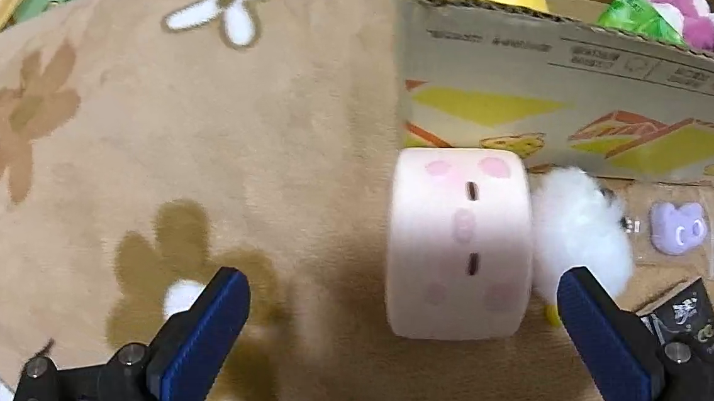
Question: in the photo, does the white fluffy plush at column 584, row 237 have to go down or up to get to the green packet?
[A] down [B] up
Answer: [B] up

Question: For a robot that picked up the green packet, which way would it carry it to reach the pink cylinder plush at column 461, row 249, left or right in the frame?
[A] left [B] right
Answer: [A] left

Question: Does the pink cylinder plush at column 461, row 249 appear to the left or to the right of the white fluffy plush at column 584, row 237 in the frame?
[A] left [B] right
Answer: [A] left

Question: Which direction, right or left, gets the pink cylinder plush at column 461, row 249 over to the open cardboard box at column 593, row 124?
[A] right [B] left
Answer: [A] right

Question: Is the pink cylinder plush at column 461, row 249 narrow enough for the fingers, given they open to 9 centimeters?
[A] No [B] Yes
Answer: [B] Yes

Question: With the open cardboard box at column 593, row 124 as the reference, is the white fluffy plush at column 584, row 237 down or up on screen?
[A] up [B] down
Answer: [B] down

Question: With respect to the image's vertical axis, is the pink cylinder plush at column 461, row 249 displaced down or up from the green packet?
[A] up [B] down
Answer: [B] down

